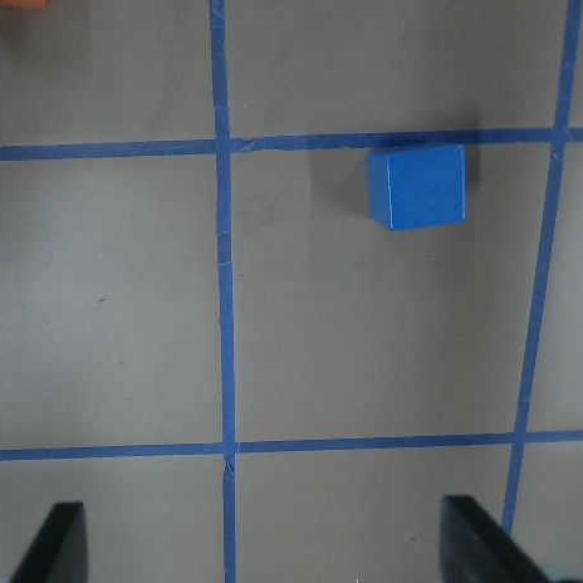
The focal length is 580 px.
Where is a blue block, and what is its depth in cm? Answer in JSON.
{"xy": [416, 181], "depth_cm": 36.8}
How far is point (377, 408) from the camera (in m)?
0.468
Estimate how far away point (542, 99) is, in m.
0.403
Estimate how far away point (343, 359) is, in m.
0.456
